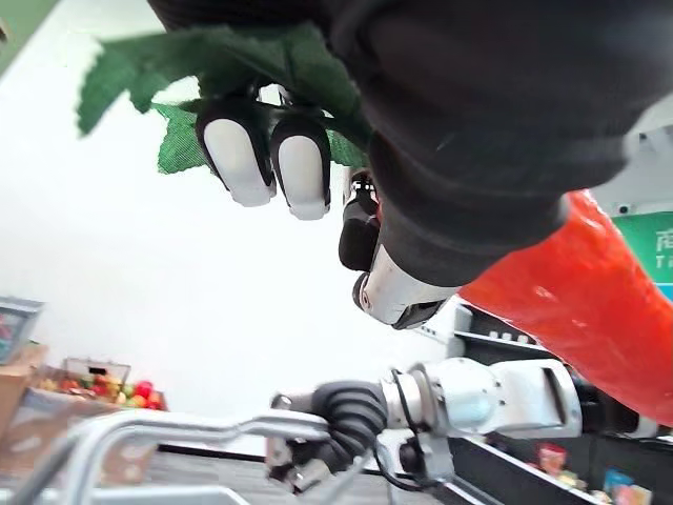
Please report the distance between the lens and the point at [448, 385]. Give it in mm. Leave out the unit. 291
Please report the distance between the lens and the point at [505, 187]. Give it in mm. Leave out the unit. 64
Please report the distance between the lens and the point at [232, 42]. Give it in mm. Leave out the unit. 79
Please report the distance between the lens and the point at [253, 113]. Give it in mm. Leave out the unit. 114
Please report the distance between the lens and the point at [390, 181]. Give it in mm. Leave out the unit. 79
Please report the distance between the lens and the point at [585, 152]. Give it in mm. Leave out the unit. 58
